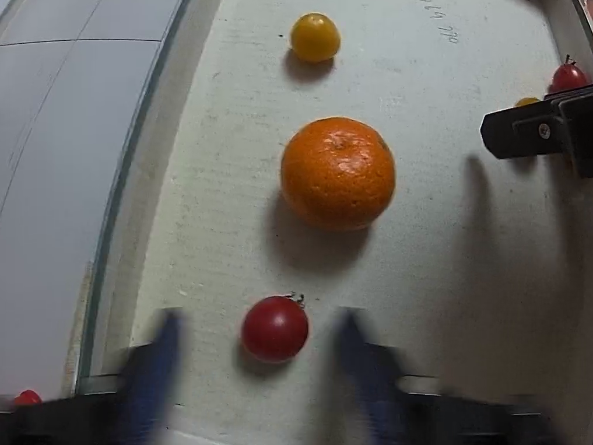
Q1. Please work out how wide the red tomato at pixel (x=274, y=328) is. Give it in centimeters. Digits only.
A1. 2.2

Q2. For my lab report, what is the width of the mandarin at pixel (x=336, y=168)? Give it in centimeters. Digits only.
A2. 3.7

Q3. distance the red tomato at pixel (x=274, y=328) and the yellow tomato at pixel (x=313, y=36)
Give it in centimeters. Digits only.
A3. 11.4

